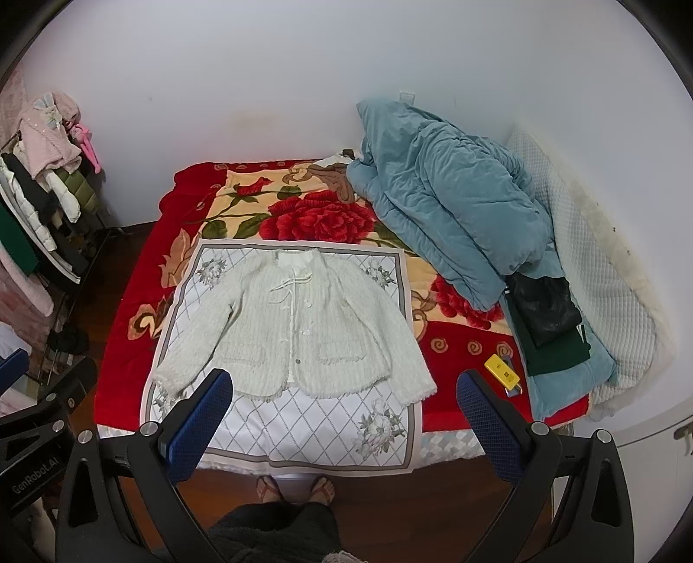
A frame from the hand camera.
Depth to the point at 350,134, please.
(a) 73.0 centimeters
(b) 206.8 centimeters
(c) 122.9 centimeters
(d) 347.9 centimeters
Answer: c
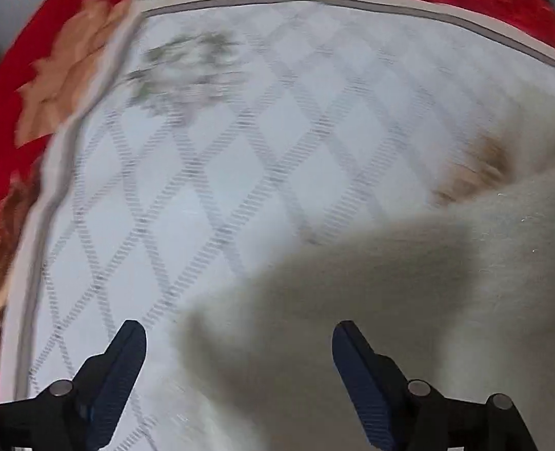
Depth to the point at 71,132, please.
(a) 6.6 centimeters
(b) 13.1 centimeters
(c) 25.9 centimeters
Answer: c
